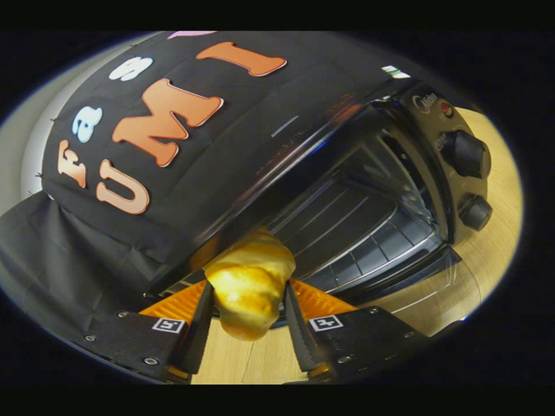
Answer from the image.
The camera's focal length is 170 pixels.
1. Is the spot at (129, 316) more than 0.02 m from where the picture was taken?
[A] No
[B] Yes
[B]
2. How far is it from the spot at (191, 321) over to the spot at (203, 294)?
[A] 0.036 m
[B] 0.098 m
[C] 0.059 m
[A]
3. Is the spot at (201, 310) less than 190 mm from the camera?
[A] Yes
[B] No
[A]
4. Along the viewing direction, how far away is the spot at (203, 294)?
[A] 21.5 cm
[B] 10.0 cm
[B]
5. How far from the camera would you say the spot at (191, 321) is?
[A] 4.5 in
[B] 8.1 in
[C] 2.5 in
[C]
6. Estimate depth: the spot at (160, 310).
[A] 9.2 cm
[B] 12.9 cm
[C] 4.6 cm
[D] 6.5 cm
[D]
